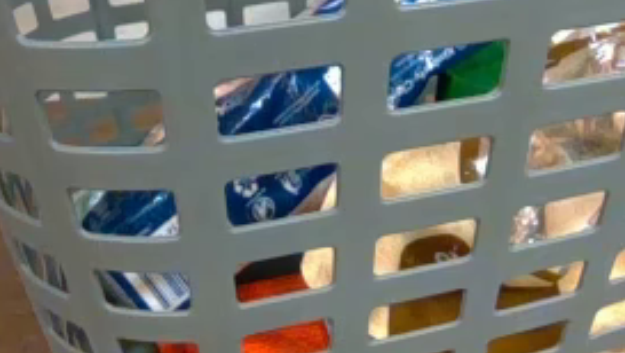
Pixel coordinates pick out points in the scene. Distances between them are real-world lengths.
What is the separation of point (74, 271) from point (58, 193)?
0.023 metres

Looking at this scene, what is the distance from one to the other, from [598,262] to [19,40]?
0.159 m

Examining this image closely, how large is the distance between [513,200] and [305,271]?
5.3 centimetres

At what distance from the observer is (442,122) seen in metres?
0.159

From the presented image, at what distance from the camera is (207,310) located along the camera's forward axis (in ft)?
0.556

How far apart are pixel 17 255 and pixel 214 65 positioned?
81 mm

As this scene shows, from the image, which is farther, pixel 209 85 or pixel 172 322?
pixel 172 322

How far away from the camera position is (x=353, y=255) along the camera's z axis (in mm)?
174

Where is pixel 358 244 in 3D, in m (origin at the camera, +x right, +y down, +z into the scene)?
(0.010, 0.016, 0.172)

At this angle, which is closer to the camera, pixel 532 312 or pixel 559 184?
pixel 559 184

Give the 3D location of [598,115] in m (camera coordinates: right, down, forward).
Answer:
(0.065, -0.014, 0.173)

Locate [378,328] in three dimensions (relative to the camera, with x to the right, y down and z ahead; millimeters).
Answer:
(18, 41, 201)

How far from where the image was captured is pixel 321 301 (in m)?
0.179

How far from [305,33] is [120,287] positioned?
77 millimetres

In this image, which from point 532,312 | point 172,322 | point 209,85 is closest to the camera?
point 209,85

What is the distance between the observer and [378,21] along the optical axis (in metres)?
0.141

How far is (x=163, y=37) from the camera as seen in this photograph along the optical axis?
5.09 inches

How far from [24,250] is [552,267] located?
0.136 m

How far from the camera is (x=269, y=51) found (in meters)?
0.137

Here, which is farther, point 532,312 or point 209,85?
point 532,312

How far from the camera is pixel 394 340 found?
0.197 meters

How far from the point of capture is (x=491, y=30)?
0.150 meters

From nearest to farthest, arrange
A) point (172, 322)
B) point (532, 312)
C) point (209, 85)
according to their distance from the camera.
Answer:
point (209, 85) → point (172, 322) → point (532, 312)
